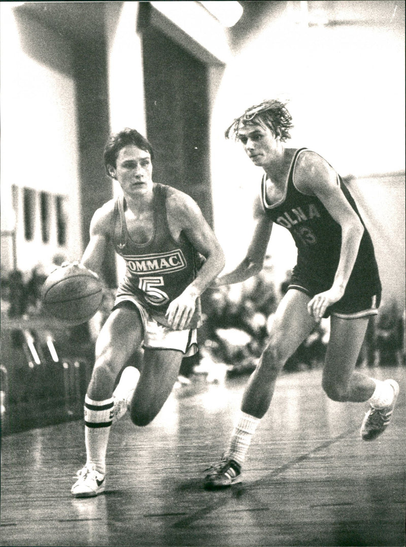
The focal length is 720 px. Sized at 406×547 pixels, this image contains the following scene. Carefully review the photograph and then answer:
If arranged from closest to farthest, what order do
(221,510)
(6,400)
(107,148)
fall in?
(221,510) → (107,148) → (6,400)

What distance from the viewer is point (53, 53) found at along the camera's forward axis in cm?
347

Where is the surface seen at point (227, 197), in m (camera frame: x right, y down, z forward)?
(0.11, -0.35, 3.37)

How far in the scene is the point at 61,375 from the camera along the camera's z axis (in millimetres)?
3865

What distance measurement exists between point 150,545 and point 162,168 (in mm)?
1655

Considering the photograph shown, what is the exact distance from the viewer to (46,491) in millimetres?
3166

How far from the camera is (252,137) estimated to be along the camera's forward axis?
3311 mm

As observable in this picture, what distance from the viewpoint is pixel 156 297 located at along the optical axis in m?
3.38

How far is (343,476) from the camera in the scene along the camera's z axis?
3135 mm

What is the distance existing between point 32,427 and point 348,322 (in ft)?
6.73

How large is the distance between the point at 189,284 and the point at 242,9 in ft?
4.55

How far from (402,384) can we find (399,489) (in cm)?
55

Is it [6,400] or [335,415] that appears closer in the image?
[335,415]

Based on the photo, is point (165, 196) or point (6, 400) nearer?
point (165, 196)

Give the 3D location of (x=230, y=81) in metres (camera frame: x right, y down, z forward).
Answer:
(0.13, -0.91, 3.40)

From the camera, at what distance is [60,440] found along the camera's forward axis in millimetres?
3627

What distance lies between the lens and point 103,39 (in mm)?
3566

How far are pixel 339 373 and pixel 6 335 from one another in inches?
69.2

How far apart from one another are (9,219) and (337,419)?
1.94 metres

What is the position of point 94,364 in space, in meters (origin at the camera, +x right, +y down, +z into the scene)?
(-0.49, 0.41, 3.25)

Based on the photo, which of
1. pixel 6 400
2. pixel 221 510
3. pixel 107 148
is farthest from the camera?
pixel 6 400

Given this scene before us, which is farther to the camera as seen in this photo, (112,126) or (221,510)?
(112,126)

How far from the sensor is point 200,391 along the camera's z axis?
3846 mm
